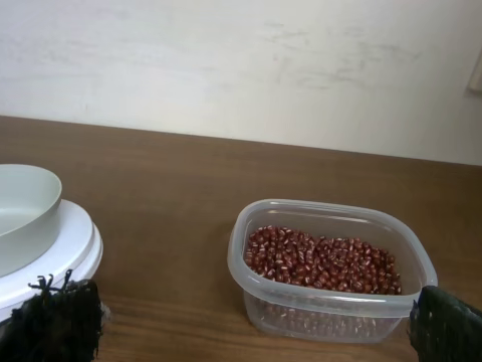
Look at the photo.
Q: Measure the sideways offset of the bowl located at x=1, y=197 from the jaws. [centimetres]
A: Left by 24.9 cm.
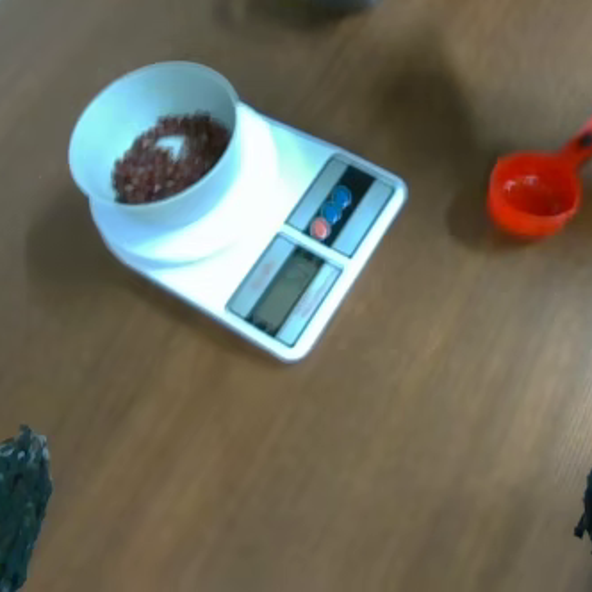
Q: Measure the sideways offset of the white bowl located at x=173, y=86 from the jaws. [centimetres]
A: Left by 11.2 cm.
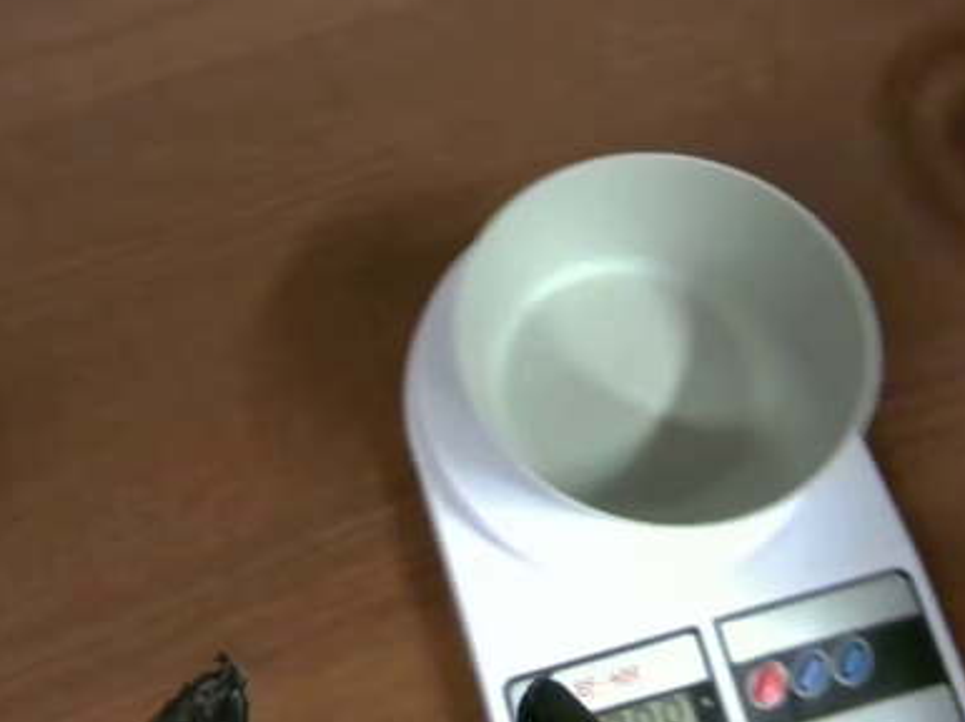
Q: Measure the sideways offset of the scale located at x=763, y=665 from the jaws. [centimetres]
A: Right by 12.2 cm.
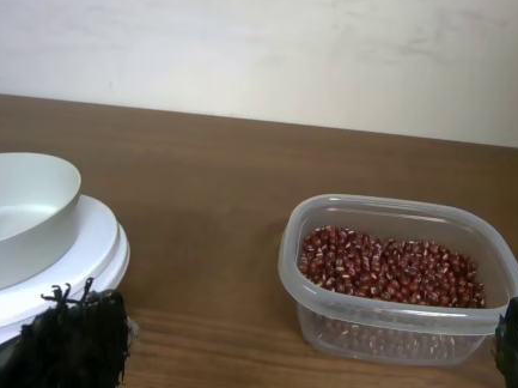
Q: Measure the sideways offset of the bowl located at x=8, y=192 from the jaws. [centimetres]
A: Left by 24.9 cm.
